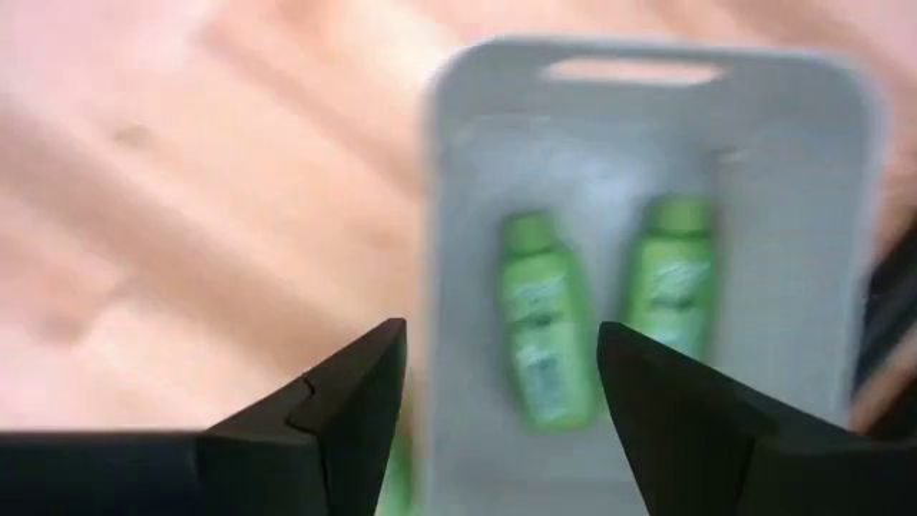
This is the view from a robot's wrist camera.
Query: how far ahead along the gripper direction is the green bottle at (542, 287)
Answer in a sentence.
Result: The green bottle at (542, 287) lies ahead of the gripper tips, along the gripper axis, by 8 cm.
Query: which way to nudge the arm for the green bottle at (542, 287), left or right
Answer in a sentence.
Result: Relative to the gripper, the green bottle at (542, 287) is on the right.
